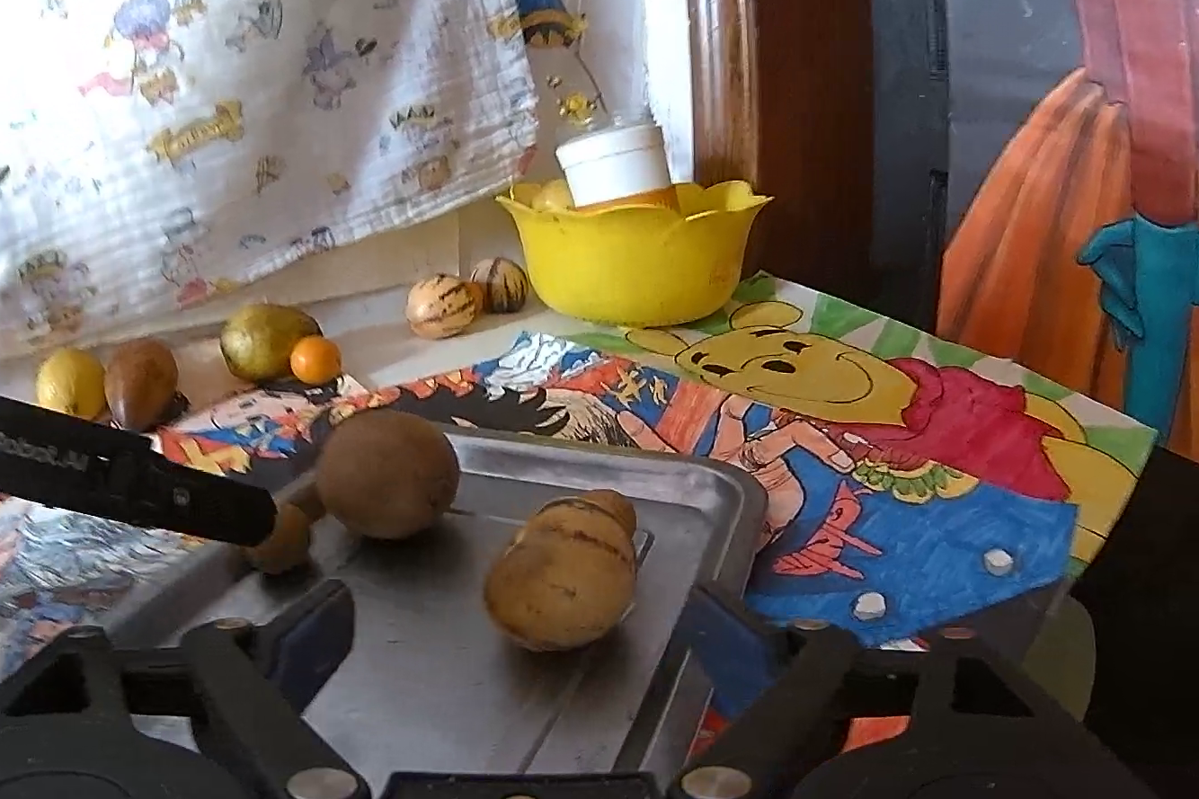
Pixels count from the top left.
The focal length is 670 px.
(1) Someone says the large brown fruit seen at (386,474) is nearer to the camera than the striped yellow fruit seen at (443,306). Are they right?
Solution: Yes.
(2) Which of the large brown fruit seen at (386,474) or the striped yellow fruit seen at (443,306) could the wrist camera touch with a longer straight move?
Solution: The striped yellow fruit.
